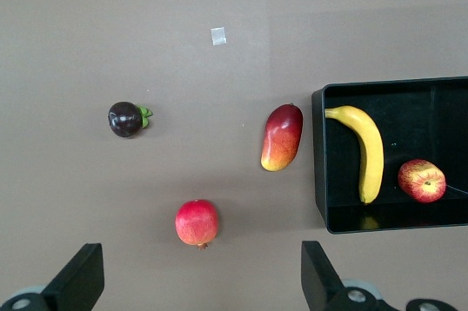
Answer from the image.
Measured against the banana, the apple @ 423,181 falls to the right in the image.
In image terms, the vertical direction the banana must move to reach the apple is down.
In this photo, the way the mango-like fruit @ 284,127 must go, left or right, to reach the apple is right.
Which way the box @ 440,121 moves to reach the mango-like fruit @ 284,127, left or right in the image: left.
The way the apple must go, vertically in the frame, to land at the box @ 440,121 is up.
